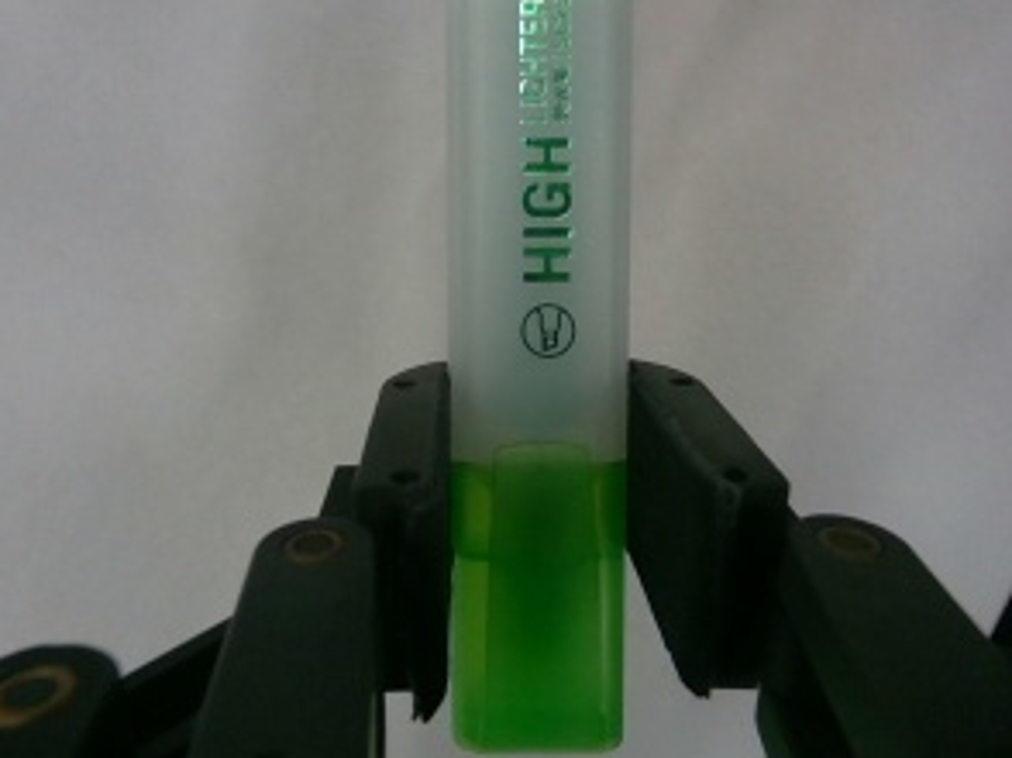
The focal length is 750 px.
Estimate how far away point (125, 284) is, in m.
0.15
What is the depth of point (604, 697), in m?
0.09
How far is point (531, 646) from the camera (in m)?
0.09
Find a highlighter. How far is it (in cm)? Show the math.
Pixel: (538, 8)
Opposite edges: (452, 354), (624, 354)
Size in the image = 624 - 452 = 172 px
True size ≈ 2.0 cm
Distance from the camera = focal length · true size / size in the image = 750 · 2.0 / 172 = 8.7 cm
